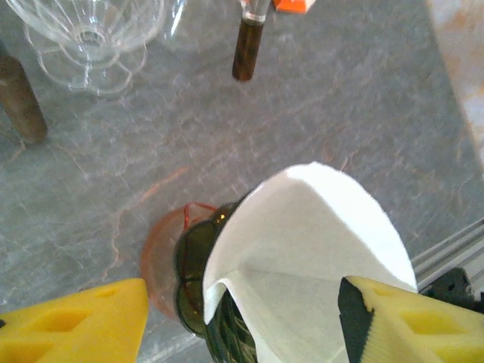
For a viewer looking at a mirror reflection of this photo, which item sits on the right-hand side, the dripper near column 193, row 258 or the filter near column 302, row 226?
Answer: the dripper
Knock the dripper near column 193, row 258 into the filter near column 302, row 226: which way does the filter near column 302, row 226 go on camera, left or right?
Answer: right
